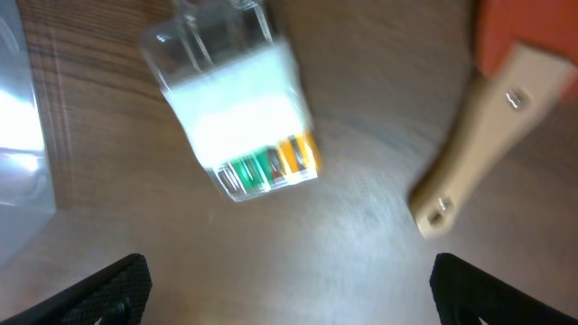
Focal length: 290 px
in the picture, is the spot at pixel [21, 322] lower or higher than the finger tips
lower

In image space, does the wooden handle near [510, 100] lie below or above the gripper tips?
above

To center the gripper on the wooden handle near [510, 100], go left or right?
right

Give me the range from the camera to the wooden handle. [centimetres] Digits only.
16.4

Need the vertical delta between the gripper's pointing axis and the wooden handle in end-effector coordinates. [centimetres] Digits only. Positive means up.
3.4

